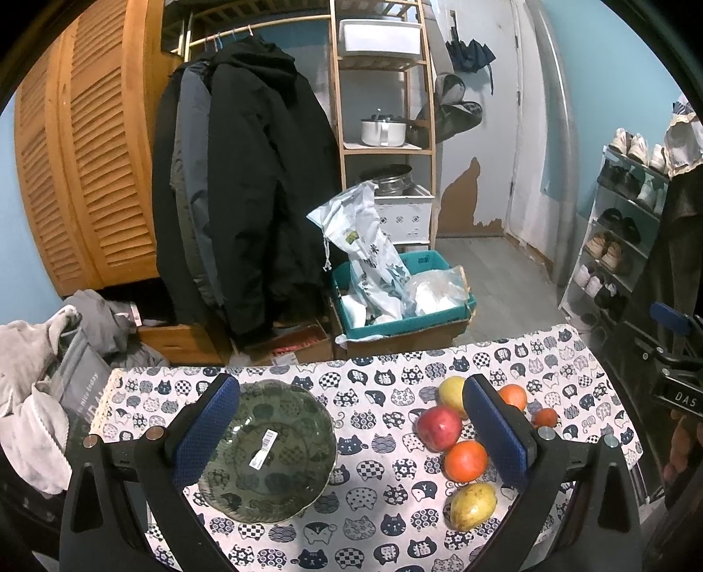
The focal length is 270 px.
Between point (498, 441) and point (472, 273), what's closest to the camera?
point (498, 441)

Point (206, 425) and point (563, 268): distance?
174.8 cm

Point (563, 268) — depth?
121.4 cm

